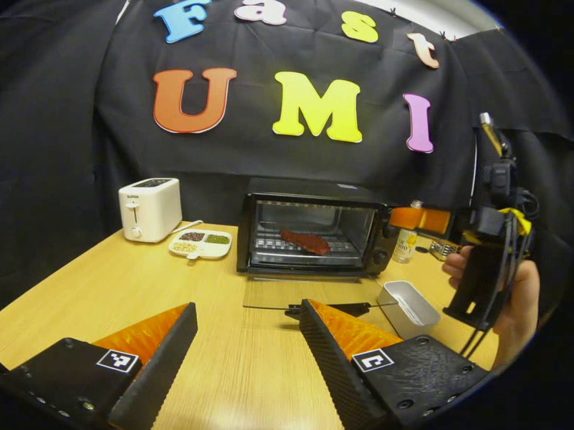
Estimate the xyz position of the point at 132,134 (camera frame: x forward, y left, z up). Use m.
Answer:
(0.607, 0.517, 0.318)

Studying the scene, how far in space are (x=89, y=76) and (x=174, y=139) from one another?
17.58 inches

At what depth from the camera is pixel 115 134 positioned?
1.903 feet

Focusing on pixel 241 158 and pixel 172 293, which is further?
pixel 241 158

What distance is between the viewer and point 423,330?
9.82 inches

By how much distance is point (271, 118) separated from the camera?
700 mm

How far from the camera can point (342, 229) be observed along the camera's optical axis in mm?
616

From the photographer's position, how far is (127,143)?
24.04 inches

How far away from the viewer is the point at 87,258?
0.367 metres

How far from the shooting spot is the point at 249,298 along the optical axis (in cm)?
38.3

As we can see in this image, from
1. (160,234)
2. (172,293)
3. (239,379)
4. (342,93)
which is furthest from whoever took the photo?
(342,93)

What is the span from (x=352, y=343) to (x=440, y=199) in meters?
1.030

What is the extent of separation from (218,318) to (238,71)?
824 millimetres

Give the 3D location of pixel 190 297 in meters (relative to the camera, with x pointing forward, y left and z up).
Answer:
(0.352, 0.164, -0.167)

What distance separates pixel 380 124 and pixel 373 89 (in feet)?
0.577

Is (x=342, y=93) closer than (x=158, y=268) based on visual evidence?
No

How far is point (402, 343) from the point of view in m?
0.076
